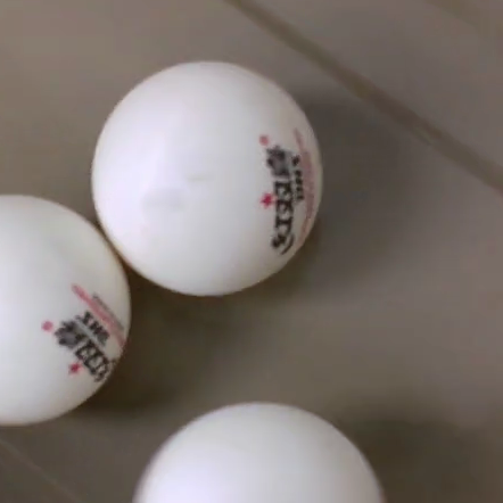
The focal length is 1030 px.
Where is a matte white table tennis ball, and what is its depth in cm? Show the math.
Position in the image: (207, 155)
Endpoints: (207, 63), (207, 295)
Size in the image = 295 − 63 = 232 px
Real size ≈ 3.9 cm
Depth = focal length × real size ÷ size in the image = 1030 × 3.9 ÷ 232 = 17.3 cm
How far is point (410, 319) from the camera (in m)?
0.19
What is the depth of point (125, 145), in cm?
16.6
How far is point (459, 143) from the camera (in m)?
0.20
